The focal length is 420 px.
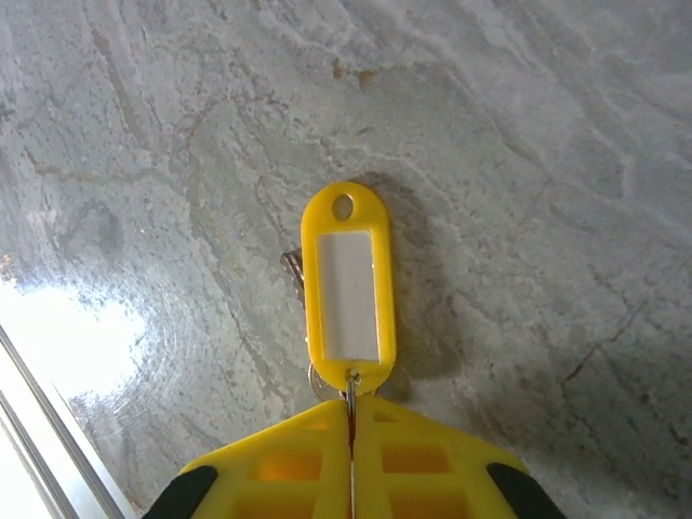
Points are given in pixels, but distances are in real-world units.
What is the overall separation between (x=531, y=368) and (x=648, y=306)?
0.023 m

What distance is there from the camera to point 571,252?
78 mm

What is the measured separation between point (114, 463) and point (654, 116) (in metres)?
0.194

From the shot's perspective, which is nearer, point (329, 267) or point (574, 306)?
point (574, 306)

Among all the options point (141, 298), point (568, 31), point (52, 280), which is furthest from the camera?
point (52, 280)

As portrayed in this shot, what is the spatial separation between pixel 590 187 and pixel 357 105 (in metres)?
0.051

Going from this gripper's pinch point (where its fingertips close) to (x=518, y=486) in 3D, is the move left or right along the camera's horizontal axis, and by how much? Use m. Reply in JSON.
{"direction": "right", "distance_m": 0.023}

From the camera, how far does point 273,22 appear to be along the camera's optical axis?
104mm

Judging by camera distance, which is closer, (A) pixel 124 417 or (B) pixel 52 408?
(A) pixel 124 417

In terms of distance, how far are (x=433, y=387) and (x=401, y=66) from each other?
0.070 metres

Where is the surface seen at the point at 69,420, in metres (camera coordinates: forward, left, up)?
(0.173, 0.115, -0.066)

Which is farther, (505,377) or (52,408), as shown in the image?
(52,408)

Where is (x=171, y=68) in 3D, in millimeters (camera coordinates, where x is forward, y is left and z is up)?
(122, 51, 56)

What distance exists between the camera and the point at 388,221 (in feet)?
0.307

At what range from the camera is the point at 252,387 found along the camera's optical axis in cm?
12.0

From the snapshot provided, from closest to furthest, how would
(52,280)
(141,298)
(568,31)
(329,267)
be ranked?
(568,31), (329,267), (141,298), (52,280)

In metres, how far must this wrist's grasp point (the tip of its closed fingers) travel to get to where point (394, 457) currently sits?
0.023

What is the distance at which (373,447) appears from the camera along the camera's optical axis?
7.0 centimetres

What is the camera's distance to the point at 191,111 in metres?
0.120

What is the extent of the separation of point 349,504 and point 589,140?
71mm

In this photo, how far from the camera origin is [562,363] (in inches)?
3.15

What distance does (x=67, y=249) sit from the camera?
0.159m

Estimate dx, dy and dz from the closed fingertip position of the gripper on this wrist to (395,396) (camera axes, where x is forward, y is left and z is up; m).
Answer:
(0.005, -0.010, 0.004)

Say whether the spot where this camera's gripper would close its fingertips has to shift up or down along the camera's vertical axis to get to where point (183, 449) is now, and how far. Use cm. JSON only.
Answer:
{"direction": "down", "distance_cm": 2.7}

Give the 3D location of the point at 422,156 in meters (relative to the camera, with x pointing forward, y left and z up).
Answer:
(0.089, -0.016, 0.022)

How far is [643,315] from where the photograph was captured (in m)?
0.073

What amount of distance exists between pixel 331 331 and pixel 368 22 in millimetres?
70
